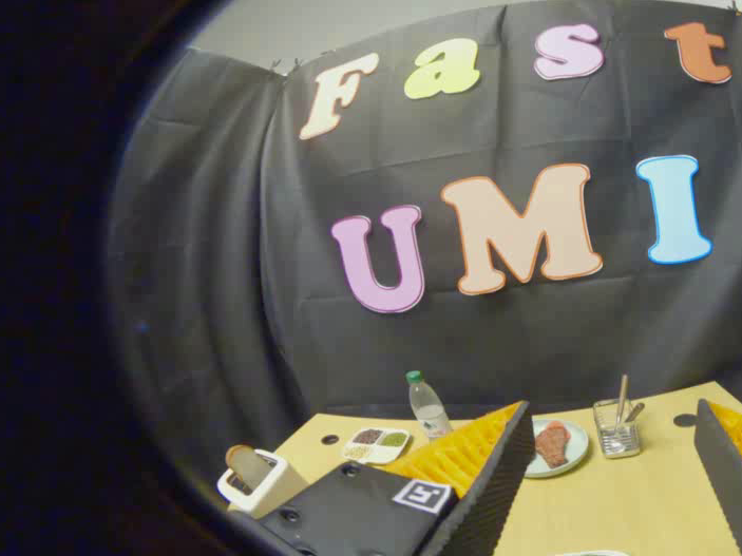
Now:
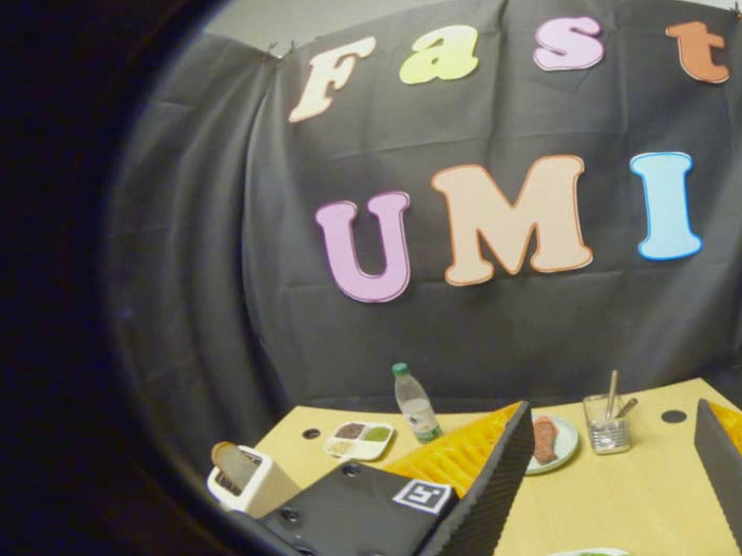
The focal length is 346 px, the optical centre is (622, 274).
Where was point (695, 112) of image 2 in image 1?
[698, 114]
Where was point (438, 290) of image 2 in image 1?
[452, 300]
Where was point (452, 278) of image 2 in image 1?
[465, 287]
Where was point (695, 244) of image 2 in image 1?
[704, 247]
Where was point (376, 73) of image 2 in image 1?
[381, 89]
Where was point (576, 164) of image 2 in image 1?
[582, 171]
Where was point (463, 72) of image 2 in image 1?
[466, 85]
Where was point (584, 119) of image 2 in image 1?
[587, 126]
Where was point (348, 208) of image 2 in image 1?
[362, 222]
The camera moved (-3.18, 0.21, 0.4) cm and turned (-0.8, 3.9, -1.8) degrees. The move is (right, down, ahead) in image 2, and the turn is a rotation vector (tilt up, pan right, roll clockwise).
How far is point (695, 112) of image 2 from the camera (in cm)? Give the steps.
Same point in image 1: (698, 114)
Lens distortion: too large to triangulate
Estimated depth ≈ 81.9 cm
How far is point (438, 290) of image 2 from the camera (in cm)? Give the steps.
Same point in image 1: (452, 300)
Lens distortion: too large to triangulate
Estimated depth ≈ 76.8 cm
